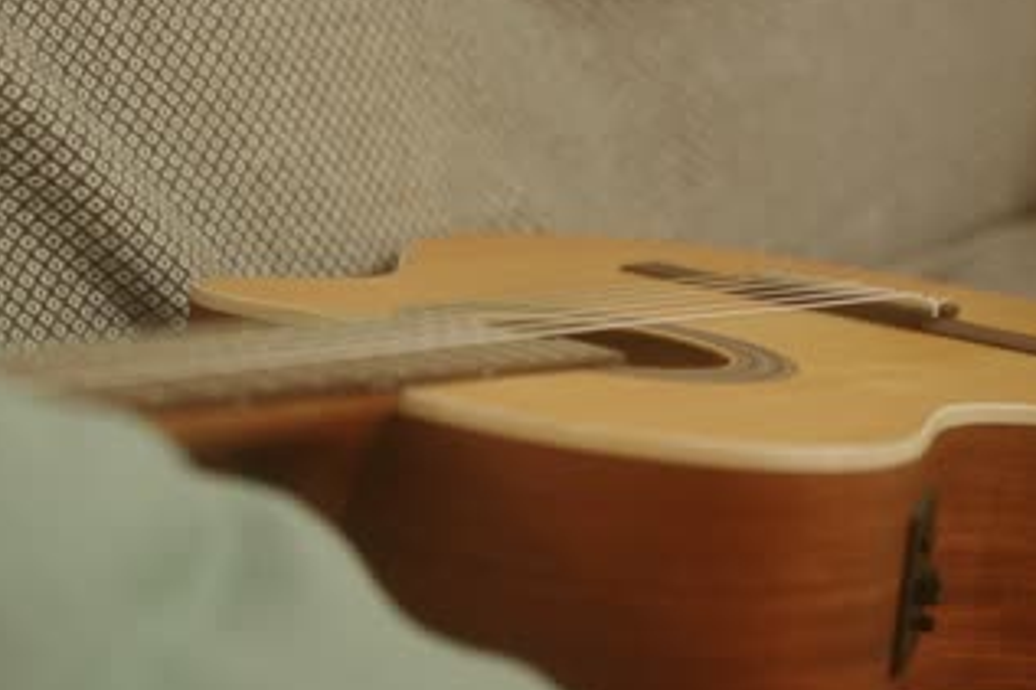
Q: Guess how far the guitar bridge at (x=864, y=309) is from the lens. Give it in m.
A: 1.185 meters
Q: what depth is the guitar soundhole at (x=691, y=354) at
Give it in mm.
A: 1066 millimeters
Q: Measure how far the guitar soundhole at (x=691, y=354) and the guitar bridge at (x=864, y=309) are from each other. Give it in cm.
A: 14.8 centimeters
